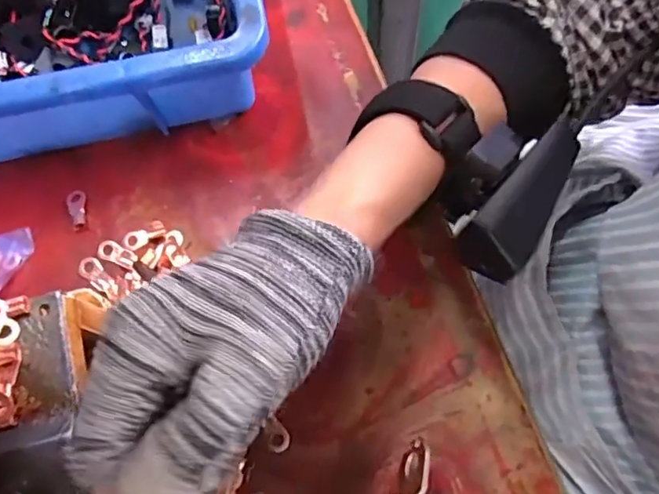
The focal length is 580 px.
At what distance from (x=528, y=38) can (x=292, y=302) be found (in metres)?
0.170

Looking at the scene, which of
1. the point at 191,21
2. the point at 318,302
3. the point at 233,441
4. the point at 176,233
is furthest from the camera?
the point at 191,21

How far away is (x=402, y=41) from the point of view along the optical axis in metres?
0.508

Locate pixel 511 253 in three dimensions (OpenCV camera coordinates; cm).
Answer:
(7.1, 0.3, 22.8)

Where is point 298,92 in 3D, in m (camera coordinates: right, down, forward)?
(-0.019, -0.095, 0.356)

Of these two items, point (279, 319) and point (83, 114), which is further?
point (83, 114)

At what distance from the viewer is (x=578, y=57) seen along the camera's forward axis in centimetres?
27.1

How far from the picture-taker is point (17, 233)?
0.339 meters

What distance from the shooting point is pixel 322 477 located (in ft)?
0.952

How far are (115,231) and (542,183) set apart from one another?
0.233 m

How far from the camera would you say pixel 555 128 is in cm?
24.7

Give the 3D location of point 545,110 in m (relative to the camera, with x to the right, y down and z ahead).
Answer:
(0.108, -0.068, 0.293)

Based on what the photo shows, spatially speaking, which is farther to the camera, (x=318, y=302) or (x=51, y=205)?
(x=51, y=205)

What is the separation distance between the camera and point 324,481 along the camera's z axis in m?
0.290

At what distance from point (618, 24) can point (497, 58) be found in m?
0.054

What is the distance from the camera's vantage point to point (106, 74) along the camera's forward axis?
27.6cm

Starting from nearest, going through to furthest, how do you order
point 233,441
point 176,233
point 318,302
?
point 233,441, point 318,302, point 176,233

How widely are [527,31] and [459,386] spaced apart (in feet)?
0.568

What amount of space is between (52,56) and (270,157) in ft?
0.474

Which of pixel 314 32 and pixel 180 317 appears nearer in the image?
pixel 180 317

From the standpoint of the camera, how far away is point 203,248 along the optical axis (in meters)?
0.327

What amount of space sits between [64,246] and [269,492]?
0.593ft

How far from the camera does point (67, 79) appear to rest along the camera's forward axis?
0.275 m
